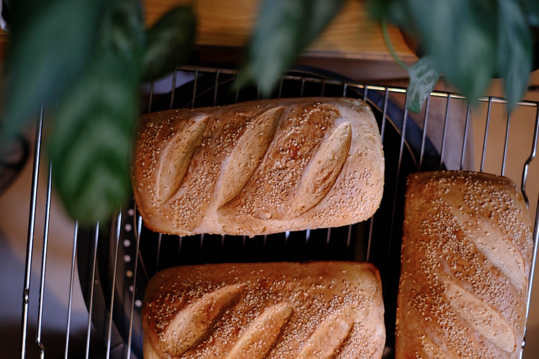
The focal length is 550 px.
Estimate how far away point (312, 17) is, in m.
0.260
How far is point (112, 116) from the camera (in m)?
0.253
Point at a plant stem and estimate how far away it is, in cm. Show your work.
Pixel: (390, 46)
Opposite edges: (382, 19), (406, 72)
Span in the image = √((406 − 382)² + (72 − 19)²) = 58 px
True span ≈ 4.2 cm
Distance from the camera = focal length × true span ÷ span in the image = 550 × 4.2 ÷ 58 = 39.8 cm
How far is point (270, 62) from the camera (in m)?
0.233
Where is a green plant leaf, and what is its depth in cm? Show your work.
Pixel: (169, 42)
Opposite edges: (147, 80), (189, 6)
Span in the image = √((189 − 147)² + (80 − 6)²) = 85 px
True span ≈ 5.7 cm
Distance from the camera = focal length × true span ÷ span in the image = 550 × 5.7 ÷ 85 = 36.9 cm
